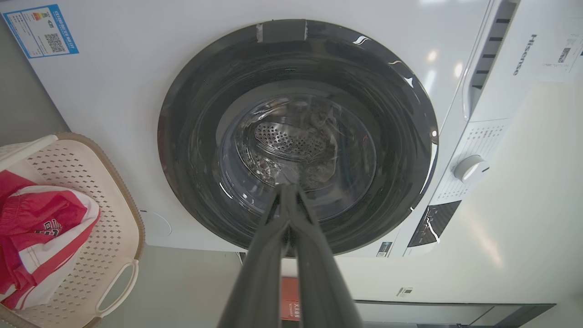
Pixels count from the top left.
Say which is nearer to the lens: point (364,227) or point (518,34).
point (518,34)
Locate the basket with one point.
(103,218)
